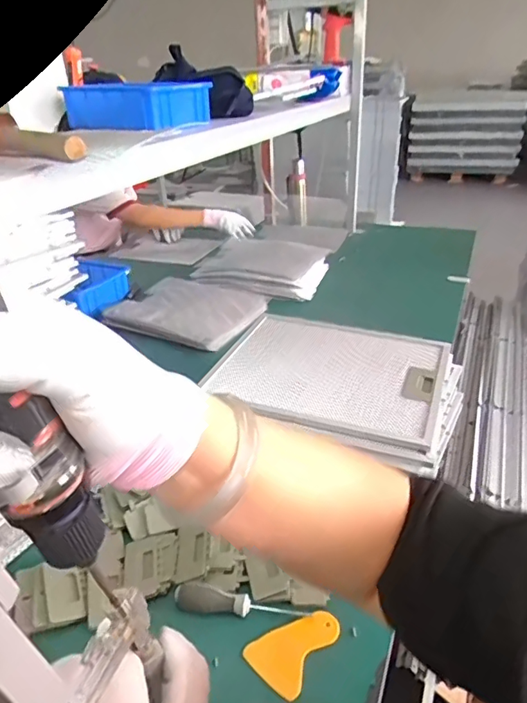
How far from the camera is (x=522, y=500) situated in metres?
0.895

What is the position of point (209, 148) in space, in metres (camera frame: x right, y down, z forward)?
(-0.201, -0.760, 1.865)

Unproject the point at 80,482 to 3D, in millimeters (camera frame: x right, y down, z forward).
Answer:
(-74, 53, 200)

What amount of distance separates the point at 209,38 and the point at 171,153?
0.405 meters

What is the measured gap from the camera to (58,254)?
1.095 meters

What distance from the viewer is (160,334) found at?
1104mm

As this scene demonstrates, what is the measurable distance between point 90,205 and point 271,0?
0.874 metres

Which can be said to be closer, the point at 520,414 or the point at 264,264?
the point at 520,414

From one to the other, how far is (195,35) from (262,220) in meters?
0.654

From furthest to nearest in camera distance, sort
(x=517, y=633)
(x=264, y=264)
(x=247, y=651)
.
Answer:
(x=264, y=264)
(x=247, y=651)
(x=517, y=633)

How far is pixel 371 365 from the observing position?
838 mm

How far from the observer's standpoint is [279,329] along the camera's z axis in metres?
0.886

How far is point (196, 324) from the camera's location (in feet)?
3.910

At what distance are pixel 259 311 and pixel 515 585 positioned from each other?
988 mm

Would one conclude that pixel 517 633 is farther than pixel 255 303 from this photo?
No

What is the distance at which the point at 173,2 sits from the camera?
164.1cm

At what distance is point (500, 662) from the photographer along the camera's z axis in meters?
0.284

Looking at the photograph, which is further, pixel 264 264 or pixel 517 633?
pixel 264 264

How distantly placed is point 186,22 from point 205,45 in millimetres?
92

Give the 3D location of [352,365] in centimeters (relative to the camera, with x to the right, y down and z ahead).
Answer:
(15.2, 2.4, 85.2)

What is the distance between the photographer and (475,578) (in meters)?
0.293

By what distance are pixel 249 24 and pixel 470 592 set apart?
69.82 inches

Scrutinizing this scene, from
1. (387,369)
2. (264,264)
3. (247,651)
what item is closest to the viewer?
(247,651)
